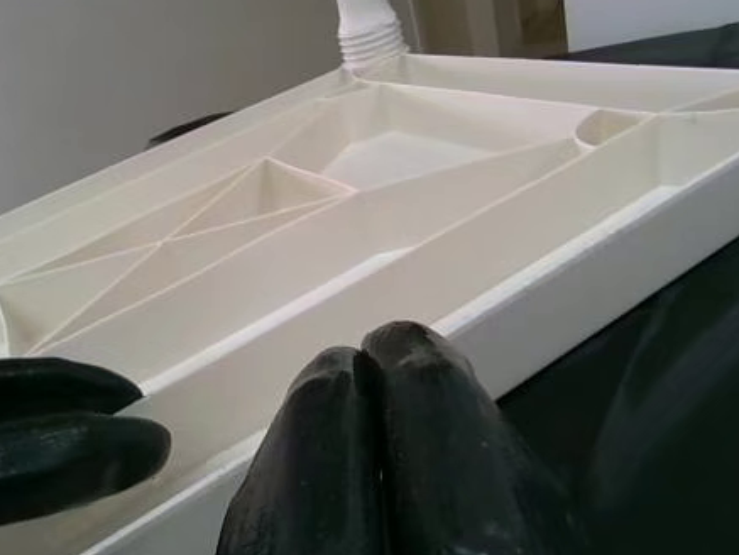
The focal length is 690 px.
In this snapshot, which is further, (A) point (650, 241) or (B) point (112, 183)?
(B) point (112, 183)

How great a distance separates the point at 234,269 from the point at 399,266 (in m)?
0.07

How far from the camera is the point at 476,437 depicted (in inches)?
2.62

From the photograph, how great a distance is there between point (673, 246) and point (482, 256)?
0.06 metres

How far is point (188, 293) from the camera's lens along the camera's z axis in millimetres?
247

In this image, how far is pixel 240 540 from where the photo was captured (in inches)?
2.43

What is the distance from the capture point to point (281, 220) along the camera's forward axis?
27.1 centimetres

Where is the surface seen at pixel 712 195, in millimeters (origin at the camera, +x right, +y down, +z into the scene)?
(108, -26, 228)

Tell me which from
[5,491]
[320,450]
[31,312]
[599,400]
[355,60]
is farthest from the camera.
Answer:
[355,60]

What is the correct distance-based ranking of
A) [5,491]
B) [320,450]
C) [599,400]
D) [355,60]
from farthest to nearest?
1. [355,60]
2. [599,400]
3. [5,491]
4. [320,450]

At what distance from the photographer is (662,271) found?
228 millimetres

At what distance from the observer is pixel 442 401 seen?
0.07 metres

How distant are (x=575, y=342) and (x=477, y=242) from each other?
45 millimetres

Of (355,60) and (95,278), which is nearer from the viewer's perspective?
(95,278)

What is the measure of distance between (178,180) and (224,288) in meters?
0.16

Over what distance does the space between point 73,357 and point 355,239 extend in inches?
4.59

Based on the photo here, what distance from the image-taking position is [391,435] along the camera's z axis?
70mm

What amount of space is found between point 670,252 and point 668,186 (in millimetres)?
50

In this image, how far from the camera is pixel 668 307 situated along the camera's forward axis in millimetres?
231

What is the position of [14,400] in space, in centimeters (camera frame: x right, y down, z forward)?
(-9.5, 3.3, 17.5)

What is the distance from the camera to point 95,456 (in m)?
0.14

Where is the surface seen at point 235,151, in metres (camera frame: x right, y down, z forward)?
(-0.080, -0.075, 0.409)

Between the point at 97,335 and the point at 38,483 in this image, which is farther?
the point at 97,335
